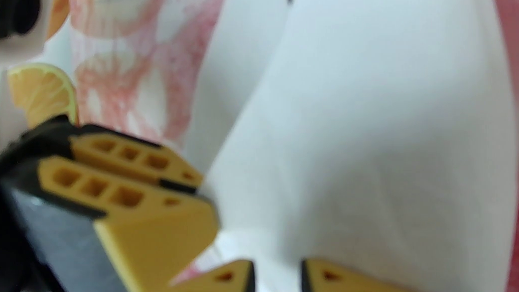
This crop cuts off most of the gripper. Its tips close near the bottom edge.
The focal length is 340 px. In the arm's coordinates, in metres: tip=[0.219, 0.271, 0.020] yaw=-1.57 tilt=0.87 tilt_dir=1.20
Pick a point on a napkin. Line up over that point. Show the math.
Napkin: at (369, 151)
Spot straight below the gripper: (319, 256)
Offset right in the image ≈ 0.015 m
Offset up in the image ≈ 0.040 m
Image right, in the arm's axes = (cos(yaw), sin(yaw)) = (cos(-1.57), sin(-1.57)) = (0.001, -1.000)
Image up, in the arm's axes = (-sin(yaw), cos(yaw)) = (1.000, 0.001)
Move = offset right · image right + offset up · image up = 0.015 · (0.001, -1.000) + 0.040 · (1.000, 0.001) = (0.040, -0.015) m
Target = tip + move = (0.219, 0.271) + (0.040, -0.015) = (0.259, 0.256) m
Length of the move = √(0.040² + (-0.015)²) = 0.043 m
Lined up to begin with (within 0.02 m)? 0.043 ≥ 0.02, so no
